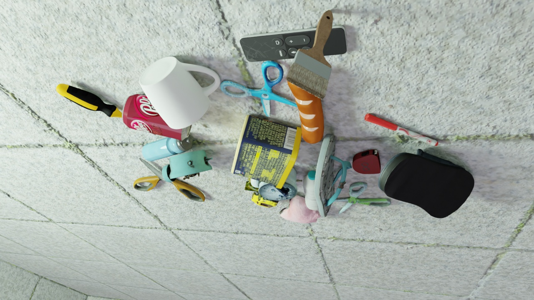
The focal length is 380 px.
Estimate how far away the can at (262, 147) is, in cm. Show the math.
Edge pixels: (274, 121), (259, 180)
Real span across the view ≈ 11.4 cm
Span in pixels = √((274 - 259)² + (180 - 121)²) = 61 px
Distance = focal length × real span / span in pixels = 380 × 11.4 / 61 = 71.0 cm
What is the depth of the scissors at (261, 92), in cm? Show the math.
Edge pixels: (221, 90), (282, 67)
Real span across the view ≈ 10.4 cm
Span in pixels = √((282 - 221)² + (90 - 67)²) = 65 px
Distance = focal length × real span / span in pixels = 380 × 10.4 / 65 = 60.8 cm
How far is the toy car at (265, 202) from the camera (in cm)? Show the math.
Edge pixels: (252, 195), (276, 206)
Real span across the view ≈ 6.3 cm
Span in pixels = √((276 - 252)² + (206 - 195)²) = 26 px
Distance = focal length × real span / span in pixels = 380 × 6.3 / 26 = 92.1 cm
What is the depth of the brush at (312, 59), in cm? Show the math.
Edge pixels: (331, 11), (298, 86)
Real span across the view ≈ 9.5 cm
Span in pixels = √((331 - 298)² + (86 - 11)²) = 82 px
Distance = focal length × real span / span in pixels = 380 × 9.5 / 82 = 44.0 cm
